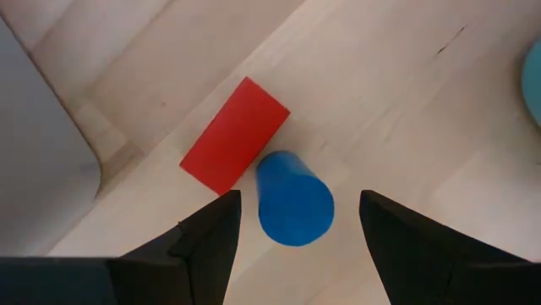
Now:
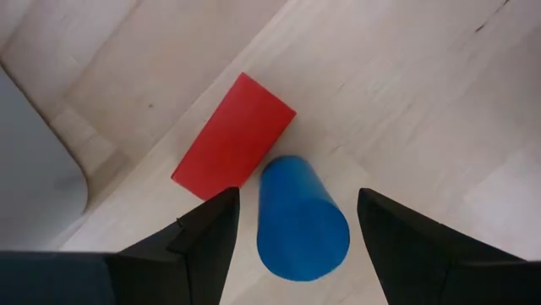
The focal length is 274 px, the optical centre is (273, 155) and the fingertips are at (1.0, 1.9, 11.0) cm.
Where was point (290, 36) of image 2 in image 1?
[289, 47]
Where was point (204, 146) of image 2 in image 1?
[210, 139]
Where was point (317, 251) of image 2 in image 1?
[307, 220]
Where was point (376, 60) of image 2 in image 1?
[359, 72]
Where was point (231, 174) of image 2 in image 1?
[231, 166]
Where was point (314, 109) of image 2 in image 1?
[306, 111]
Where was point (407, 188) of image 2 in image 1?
[385, 182]
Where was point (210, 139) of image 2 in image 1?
[215, 133]
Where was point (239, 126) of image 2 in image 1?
[241, 123]
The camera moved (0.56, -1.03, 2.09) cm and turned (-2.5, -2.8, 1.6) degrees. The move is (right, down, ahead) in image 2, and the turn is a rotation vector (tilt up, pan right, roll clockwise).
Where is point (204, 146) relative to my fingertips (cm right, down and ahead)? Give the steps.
Match in image 1: (210, 139)
Lens distortion: small
Without the rotation = (210, 139) rotated by (2.5, 2.8, -1.6) degrees = (223, 129)
Shift in x = 223 - 204 = 19 px
Pixels from centre = 223 - 273 = -50 px
Depth = (focal length · move right - pixels from centre · move ahead) / shift = (274 · 0.56 - (-50) · 2.09) / 19 = (153.44 - (-104.5)) / 19 = 257.94 / 19 = 13.6 cm
Right of the camera = (x - centre x) · depth / focal length = (204 - 273) · 13.6 / 274 = -3.4 cm
Down from the camera = (y - centre y) · depth / focal length = (146 - 155) · 13.6 / 274 = -0.4 cm
From the fingertips = (right, down, depth) - fingertips = (-3.4, -0.4, 13.6) - (1.0, 1.9, 11.0) = (-4.4, -2.3, 2.6) cm
Would closing now pinch that exact spot? no
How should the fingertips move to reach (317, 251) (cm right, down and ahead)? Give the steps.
Match in image 1: (307, 220)
Lens distortion: small
Without the rotation = (307, 220) rotated by (2.5, 2.8, -1.6) degrees = (322, 207)
Shift in y = 207 - 251 = -44 px
Pixels from centre = 207 - 155 = 52 px
Depth = (focal length · move down - pixels from centre · move ahead) / shift = (274 · (-1.03) - 52 · 2.09) / (-44) = (-282.22 - 108.68) / (-44) = -390.9 / (-44) = 8.9 cm
Right of the camera = (x - centre x) · depth / focal length = (317 - 273) · 8.9 / 274 = 1.4 cm
Down from the camera = (y - centre y) · depth / focal length = (251 - 155) · 8.9 / 274 = 3.1 cm
From the fingertips = (right, down, depth) - fingertips = (1.4, 3.1, 8.9) - (1.0, 1.9, 11.0) = (0.4, 1.2, -2.1) cm
Would closing now pinch that exact spot? yes
